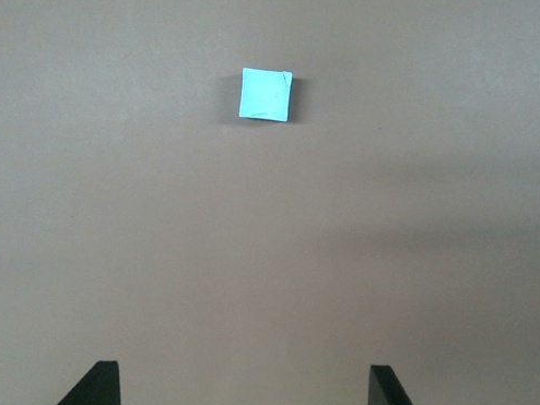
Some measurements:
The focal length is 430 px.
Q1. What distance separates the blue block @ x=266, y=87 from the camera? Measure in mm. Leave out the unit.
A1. 526

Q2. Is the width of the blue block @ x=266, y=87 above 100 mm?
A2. no

